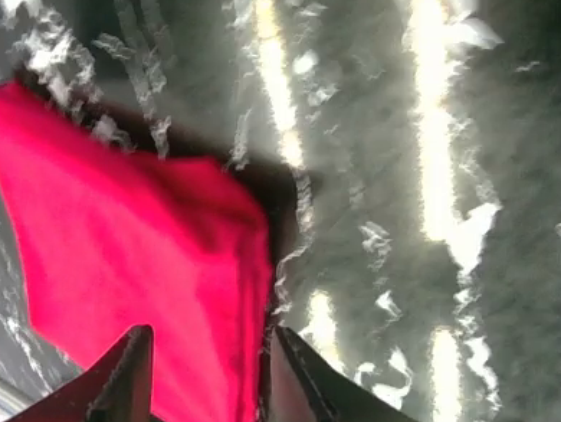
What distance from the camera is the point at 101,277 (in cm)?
32.3

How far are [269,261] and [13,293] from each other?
14.06 inches

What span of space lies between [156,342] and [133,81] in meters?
0.155

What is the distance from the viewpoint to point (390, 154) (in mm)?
208

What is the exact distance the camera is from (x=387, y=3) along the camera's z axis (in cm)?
18.2

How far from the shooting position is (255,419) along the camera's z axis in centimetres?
35.7

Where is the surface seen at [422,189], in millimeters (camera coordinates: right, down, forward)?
(50, -7, 208)

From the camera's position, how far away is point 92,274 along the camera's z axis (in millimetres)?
328

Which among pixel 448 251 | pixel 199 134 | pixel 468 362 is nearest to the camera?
pixel 448 251

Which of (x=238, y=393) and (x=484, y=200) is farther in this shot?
(x=238, y=393)

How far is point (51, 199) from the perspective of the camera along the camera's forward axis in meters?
0.317

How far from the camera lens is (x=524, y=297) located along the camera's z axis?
20.7 centimetres

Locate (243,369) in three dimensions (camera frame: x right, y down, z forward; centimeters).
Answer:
(-2.0, 8.8, 30.6)

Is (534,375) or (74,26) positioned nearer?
(534,375)

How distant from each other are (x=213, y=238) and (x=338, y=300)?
0.065m

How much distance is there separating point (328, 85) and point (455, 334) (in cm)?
11.1

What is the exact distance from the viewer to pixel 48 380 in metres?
0.602

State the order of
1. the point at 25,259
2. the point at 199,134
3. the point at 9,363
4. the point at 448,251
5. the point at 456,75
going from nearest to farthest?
the point at 456,75
the point at 448,251
the point at 199,134
the point at 25,259
the point at 9,363

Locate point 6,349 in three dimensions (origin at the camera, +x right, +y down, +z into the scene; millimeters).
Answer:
(-330, 165, 634)

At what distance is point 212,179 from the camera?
258 mm

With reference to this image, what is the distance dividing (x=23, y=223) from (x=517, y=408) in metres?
0.314

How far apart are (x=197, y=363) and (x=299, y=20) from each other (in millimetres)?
193

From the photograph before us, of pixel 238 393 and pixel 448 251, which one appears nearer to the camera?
pixel 448 251
